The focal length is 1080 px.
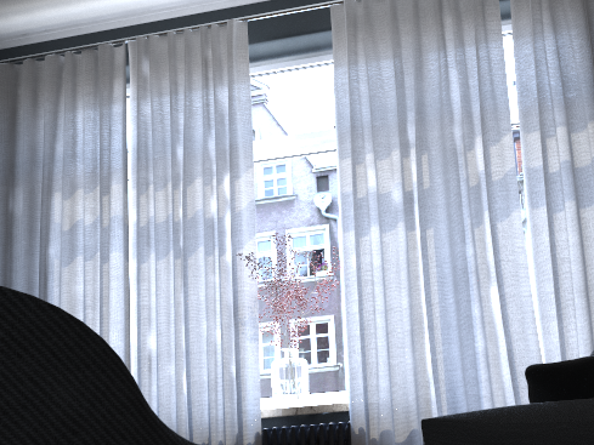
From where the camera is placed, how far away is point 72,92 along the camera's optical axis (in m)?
5.78

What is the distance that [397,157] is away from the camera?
16.6ft

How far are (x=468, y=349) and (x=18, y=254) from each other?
2444mm

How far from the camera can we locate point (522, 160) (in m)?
4.84

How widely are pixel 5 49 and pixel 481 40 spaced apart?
2773 mm

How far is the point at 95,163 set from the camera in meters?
5.67

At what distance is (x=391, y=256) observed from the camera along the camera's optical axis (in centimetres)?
492

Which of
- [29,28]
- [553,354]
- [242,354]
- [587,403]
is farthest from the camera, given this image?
[29,28]

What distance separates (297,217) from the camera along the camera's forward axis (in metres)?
5.60

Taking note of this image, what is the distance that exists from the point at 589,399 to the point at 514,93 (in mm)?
3987

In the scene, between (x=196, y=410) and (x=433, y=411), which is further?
(x=196, y=410)

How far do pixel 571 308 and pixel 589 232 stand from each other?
35 centimetres

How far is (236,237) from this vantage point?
17.1 feet

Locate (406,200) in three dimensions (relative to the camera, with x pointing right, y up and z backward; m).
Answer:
(0.50, 0.10, -4.94)

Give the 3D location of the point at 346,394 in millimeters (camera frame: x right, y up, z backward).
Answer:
(245, -845, -5286)

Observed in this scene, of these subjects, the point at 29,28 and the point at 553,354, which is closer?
the point at 553,354

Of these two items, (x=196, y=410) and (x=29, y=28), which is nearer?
(x=196, y=410)

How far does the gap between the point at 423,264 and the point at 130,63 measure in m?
1.94

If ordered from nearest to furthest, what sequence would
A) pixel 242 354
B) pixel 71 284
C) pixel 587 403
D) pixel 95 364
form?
pixel 587 403, pixel 95 364, pixel 242 354, pixel 71 284

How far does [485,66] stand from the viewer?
493cm

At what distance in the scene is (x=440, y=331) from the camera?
476cm

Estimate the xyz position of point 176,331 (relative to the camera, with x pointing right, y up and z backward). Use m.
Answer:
(-0.57, -0.52, -5.23)

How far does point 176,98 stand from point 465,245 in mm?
1696
